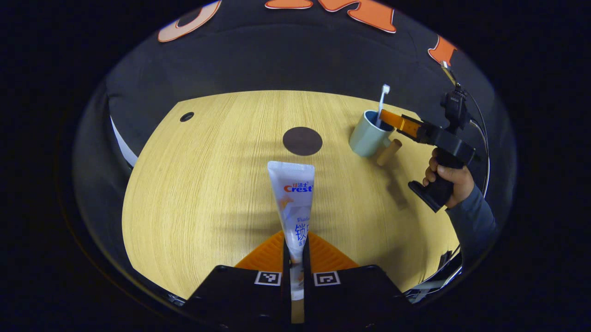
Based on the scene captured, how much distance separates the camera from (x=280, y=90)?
44.8 centimetres

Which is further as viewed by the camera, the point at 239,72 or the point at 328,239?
the point at 239,72

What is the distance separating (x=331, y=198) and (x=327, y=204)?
0.66 inches

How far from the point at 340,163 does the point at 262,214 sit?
0.623ft

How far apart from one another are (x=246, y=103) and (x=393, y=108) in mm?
563

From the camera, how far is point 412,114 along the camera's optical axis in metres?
0.479

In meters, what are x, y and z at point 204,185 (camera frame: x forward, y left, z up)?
(0.238, 0.170, -0.034)

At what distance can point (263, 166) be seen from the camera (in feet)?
0.901

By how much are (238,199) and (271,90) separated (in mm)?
429

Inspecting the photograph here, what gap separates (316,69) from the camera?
36.5cm

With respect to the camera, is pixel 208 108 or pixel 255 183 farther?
pixel 208 108

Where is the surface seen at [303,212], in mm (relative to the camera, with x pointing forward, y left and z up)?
(104, -6, -36)

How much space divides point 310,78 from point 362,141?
0.312 meters

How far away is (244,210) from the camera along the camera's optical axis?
226 mm

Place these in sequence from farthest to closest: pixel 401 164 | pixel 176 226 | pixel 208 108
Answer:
pixel 208 108 > pixel 401 164 > pixel 176 226

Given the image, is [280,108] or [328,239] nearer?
[328,239]

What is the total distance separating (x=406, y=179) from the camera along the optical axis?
293 mm

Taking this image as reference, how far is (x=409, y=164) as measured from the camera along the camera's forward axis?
32.0 cm

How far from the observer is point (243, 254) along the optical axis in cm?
18.7

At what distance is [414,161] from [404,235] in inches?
9.84

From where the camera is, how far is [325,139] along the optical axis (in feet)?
1.083

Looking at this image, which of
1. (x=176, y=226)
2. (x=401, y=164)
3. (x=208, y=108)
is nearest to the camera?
(x=176, y=226)

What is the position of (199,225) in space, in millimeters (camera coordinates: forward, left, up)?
(200, 166, -111)
